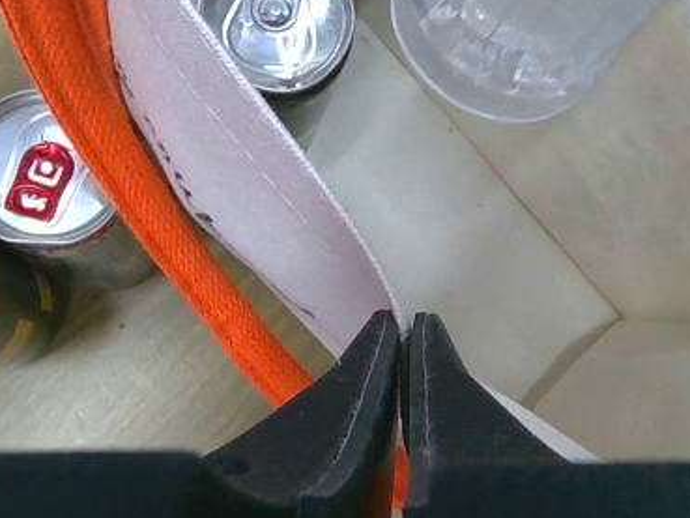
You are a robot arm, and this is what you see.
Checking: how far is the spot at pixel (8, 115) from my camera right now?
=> 24.6 centimetres
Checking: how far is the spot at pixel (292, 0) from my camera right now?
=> 24.6 centimetres
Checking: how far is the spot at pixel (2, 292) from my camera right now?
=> 24.1 centimetres
